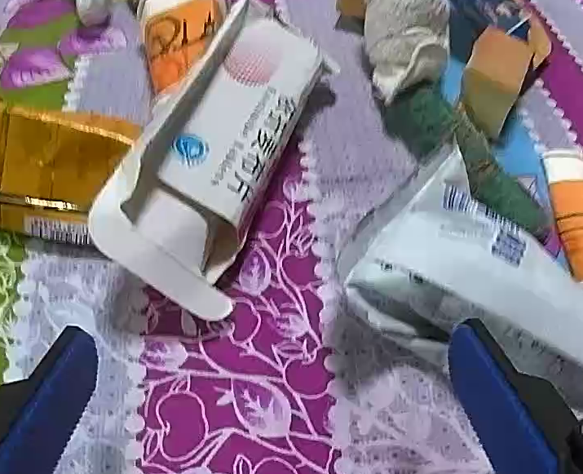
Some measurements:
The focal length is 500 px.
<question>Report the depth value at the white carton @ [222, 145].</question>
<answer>around 172 mm</answer>
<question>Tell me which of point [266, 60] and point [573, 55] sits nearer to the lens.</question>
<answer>point [266, 60]</answer>
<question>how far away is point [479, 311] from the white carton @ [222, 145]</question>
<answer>around 101 mm</answer>
